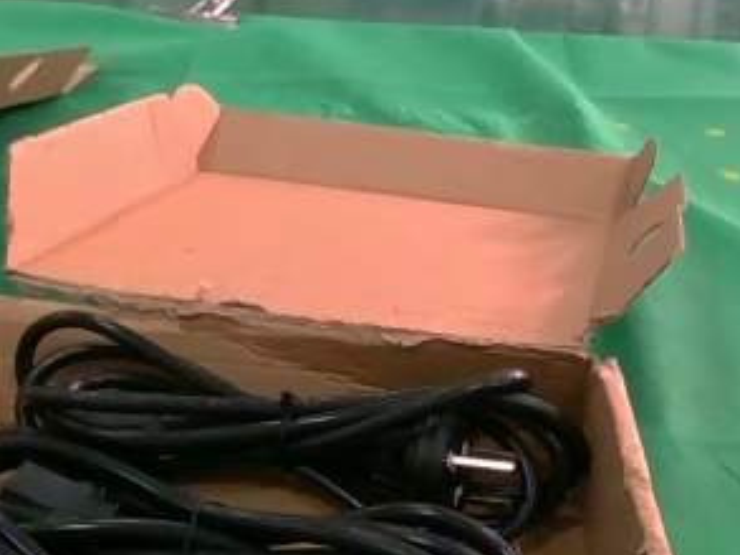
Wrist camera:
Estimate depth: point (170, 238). roughly 45.0 cm
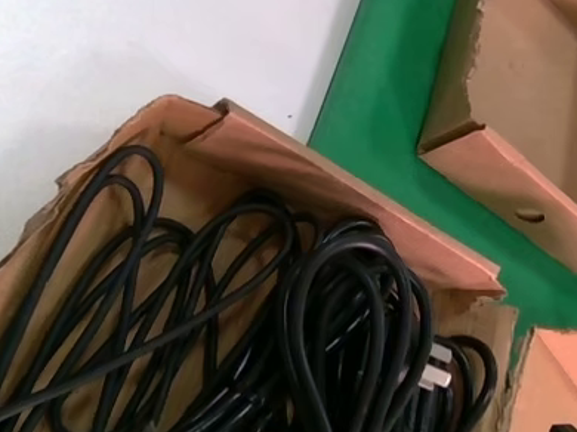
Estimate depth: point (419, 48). roughly 38.9 cm
